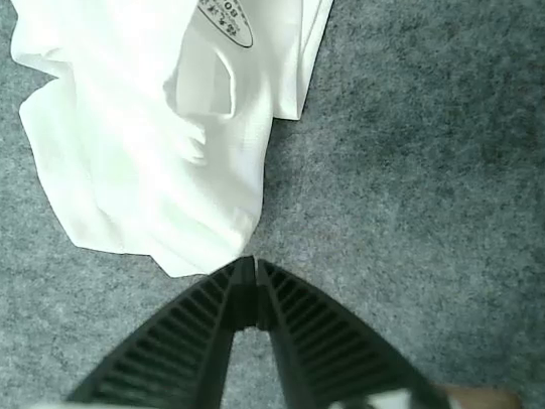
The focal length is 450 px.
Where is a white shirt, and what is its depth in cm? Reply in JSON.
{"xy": [142, 111], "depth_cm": 14.6}
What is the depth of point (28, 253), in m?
0.226
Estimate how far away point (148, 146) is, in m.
0.153
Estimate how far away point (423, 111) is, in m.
0.192
